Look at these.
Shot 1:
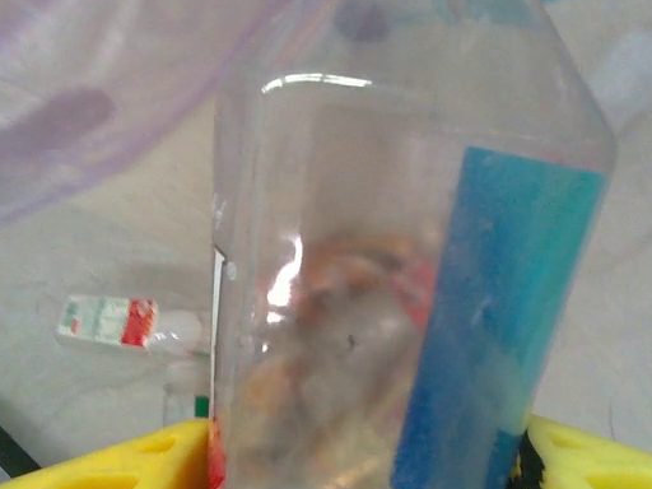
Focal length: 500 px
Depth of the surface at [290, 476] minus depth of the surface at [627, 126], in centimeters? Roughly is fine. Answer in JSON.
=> {"estimate_cm": -32}
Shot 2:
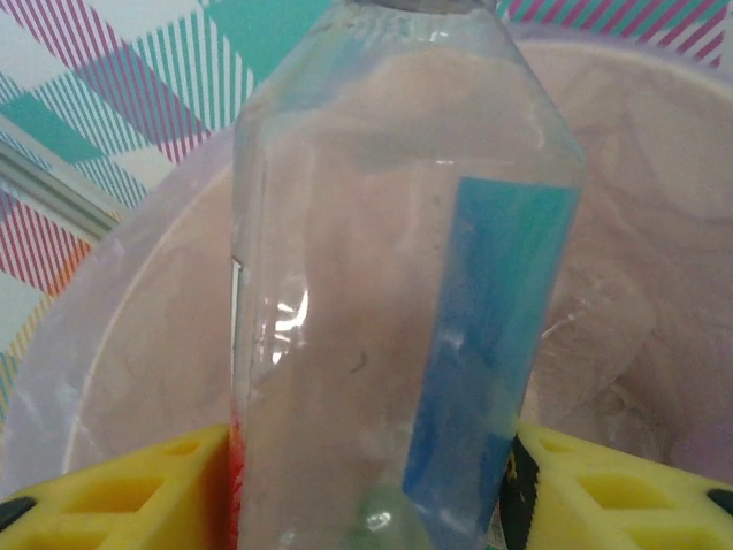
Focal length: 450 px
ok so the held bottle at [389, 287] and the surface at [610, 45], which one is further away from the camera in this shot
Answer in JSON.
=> {"estimate": "surface at [610, 45]"}
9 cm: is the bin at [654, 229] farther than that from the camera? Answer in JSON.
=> {"estimate": true}
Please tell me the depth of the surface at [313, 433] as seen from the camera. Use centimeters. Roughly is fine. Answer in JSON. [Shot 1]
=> {"estimate_cm": 7}
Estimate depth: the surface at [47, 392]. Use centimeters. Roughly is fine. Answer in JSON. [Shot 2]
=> {"estimate_cm": 19}
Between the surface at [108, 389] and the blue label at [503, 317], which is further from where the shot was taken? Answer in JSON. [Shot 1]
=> {"estimate": "surface at [108, 389]"}
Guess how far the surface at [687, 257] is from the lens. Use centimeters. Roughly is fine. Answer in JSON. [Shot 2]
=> {"estimate_cm": 17}
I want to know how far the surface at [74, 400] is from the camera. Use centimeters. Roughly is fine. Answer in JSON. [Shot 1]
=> {"estimate_cm": 52}
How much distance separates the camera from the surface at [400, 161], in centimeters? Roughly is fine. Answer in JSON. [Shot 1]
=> {"estimate_cm": 7}
